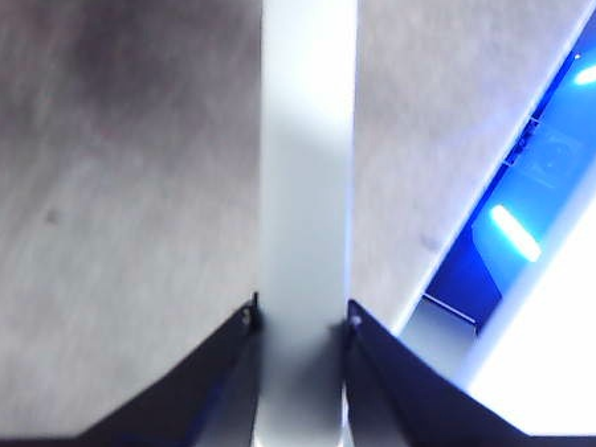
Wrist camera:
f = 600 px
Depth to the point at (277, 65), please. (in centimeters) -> I'd say 10.8 centimeters.
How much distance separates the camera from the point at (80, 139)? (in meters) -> The point at (80, 139) sits about 0.247 meters away.
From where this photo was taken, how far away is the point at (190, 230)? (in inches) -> 9.9 inches from the camera.
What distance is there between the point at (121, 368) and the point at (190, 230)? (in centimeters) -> It comes to 7.0 centimeters.
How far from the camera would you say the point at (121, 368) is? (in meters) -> 0.268 meters from the camera.
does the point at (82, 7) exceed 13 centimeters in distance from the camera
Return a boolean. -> true
